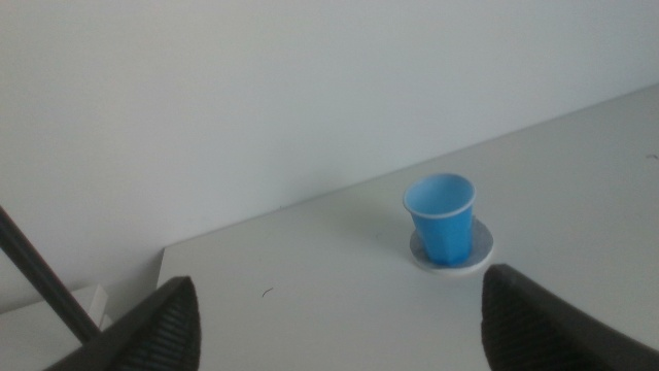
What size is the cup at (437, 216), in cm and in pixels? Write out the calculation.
Real span ~ 9.6 cm
Edge pixels: (434, 262), (441, 174)
Span in the image = sqrt((441 - 434)**2 + (262 - 174)**2) = 88 px
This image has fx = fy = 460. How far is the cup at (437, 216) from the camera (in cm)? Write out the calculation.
Distance from the camera = focal length * real span / span in the image = 460 * 9.6 / 88 = 50.2 cm
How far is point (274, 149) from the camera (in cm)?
63.5
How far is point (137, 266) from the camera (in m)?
0.69
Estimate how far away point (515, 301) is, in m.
0.10
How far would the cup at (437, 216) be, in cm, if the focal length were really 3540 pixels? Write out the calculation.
Distance from the camera = focal length * real span / span in the image = 3540 * 9.6 / 88 = 386.2 cm
